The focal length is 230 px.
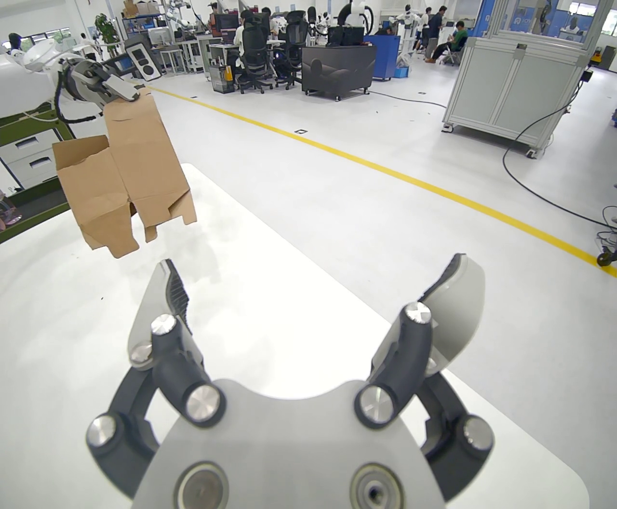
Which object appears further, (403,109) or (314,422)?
(403,109)

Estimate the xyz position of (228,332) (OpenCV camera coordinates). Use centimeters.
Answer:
(-11.5, 13.7, 33.0)

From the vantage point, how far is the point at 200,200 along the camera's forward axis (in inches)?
21.84

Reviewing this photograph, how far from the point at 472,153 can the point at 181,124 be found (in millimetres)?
2702

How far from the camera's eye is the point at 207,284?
390 millimetres

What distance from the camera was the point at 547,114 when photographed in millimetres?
1687

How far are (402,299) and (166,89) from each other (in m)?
3.150

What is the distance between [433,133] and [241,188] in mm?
2125

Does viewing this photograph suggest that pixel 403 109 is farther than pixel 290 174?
Yes

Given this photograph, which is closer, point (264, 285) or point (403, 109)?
point (264, 285)

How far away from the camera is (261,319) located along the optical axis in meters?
0.342

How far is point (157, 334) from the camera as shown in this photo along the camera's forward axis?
2.96 inches

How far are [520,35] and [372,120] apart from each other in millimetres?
1389

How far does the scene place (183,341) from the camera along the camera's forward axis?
0.075 m

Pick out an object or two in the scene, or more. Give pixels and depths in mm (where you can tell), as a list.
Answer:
- white drawer cabinet (29,144)
- carton (126,174): 305 mm

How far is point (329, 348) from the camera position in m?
0.309

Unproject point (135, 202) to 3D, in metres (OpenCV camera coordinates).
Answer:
(-0.239, -0.050, 0.309)

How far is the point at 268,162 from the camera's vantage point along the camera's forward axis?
185.1 centimetres
